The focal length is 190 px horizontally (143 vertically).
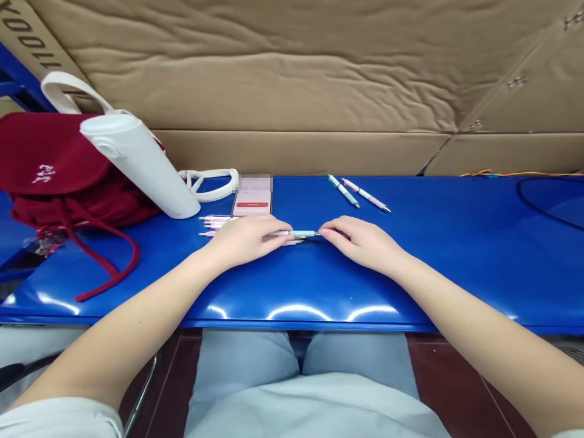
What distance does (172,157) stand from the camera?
1.345ft

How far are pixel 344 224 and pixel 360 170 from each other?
0.28 m

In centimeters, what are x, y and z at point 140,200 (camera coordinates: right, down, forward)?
(-27.1, -4.5, 32.5)

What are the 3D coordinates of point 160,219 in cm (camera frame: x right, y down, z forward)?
(-25.8, 0.2, 35.8)

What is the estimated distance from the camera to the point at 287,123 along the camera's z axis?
1.206 ft

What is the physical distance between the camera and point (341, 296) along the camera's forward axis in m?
0.27

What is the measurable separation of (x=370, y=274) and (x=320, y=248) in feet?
0.28

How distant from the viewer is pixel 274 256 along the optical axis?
29.6cm

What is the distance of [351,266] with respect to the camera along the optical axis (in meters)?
0.29

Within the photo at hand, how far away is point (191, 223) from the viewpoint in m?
0.37

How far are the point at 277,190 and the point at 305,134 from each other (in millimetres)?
157

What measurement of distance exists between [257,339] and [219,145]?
49.9 centimetres

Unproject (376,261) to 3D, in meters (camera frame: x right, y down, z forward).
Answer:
(0.107, 0.072, 0.251)

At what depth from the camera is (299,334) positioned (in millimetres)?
572

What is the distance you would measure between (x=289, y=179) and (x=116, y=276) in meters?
0.40

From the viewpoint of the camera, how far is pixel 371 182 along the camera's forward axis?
1.603 feet

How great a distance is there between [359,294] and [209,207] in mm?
338

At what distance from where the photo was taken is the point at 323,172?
1.579 feet
